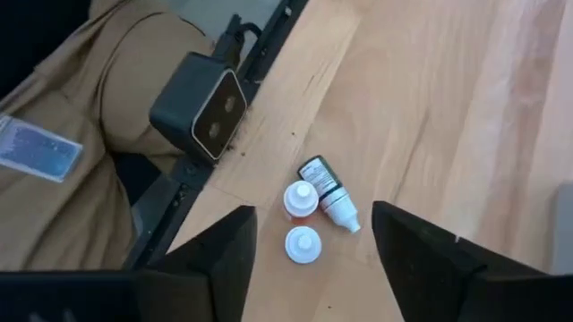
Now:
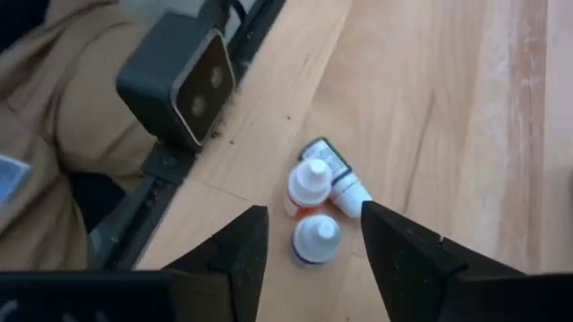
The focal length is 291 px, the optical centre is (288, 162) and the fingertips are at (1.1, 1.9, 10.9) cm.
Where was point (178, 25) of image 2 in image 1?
[198, 64]
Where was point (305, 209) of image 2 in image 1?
[297, 218]
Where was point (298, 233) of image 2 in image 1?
[287, 239]
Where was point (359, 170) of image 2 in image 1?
[351, 182]
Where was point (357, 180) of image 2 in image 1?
[346, 193]
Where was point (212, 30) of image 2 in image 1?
[225, 70]
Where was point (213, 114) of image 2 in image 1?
[227, 132]
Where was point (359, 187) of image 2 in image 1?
[347, 200]
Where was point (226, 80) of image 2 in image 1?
[238, 104]
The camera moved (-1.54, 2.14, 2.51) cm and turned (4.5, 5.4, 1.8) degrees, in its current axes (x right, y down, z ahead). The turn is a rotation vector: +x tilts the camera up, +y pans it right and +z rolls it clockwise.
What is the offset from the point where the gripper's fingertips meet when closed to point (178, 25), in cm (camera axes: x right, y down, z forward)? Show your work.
Match in image 1: (198, 64)
Lens distortion: small
Without the rotation = (198, 64) rotated by (-4.5, -5.4, -1.8) degrees = (167, 89)
Parallax in y = 89 - 25 = 64 px
Pixels from centre = 89 - 162 = -73 px
Depth = (focal length * move down - pixels from centre * move ahead) / parallax = (291 * 2.14 - (-73) * 2.51) / 64 = (622.74 - (-183.23)) / 64 = 805.97 / 64 = 12.6 cm
Right of the camera = (x - centre x) * depth / focal length = (178 - 288) * 12.6 / 291 = -4.8 cm
Down from the camera = (y - centre y) * depth / focal length = (25 - 162) * 12.6 / 291 = -5.9 cm
Offset = (right, down, depth) - fingertips = (-4.8, -5.9, 12.6) - (1.1, 1.9, 10.9) = (-5.9, -7.8, 1.7) cm
Is that point where the fingertips would close? no
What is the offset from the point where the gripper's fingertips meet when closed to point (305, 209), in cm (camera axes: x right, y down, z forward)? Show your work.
Match in image 1: (297, 218)
Lens distortion: small
Without the rotation = (297, 218) rotated by (-4.5, -5.4, -1.8) degrees = (272, 242)
Parallax in x = 272 - 305 = -33 px
Pixels from centre = 272 - 288 = -16 px
Depth = (focal length * move right - pixels from centre * move ahead) / parallax = (291 * (-1.54) - (-16) * 2.51) / (-33) = (-448.14 - (-40.16)) / (-33) = -407.98 / (-33) = 12.4 cm
Right of the camera = (x - centre x) * depth / focal length = (305 - 288) * 12.4 / 291 = 0.7 cm
Down from the camera = (y - centre y) * depth / focal length = (209 - 162) * 12.4 / 291 = 2.0 cm
Offset = (right, down, depth) - fingertips = (0.7, 2.0, 12.4) - (1.1, 1.9, 10.9) = (-0.4, 0.1, 1.5) cm
Is that point where the fingertips would close? maybe
